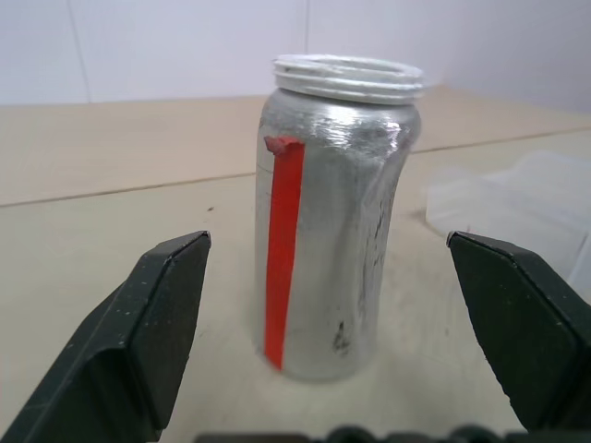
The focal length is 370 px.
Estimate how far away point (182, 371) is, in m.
0.078
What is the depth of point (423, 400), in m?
0.133
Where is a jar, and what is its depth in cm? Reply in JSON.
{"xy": [335, 217], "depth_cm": 11.2}
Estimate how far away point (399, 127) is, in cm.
10.9
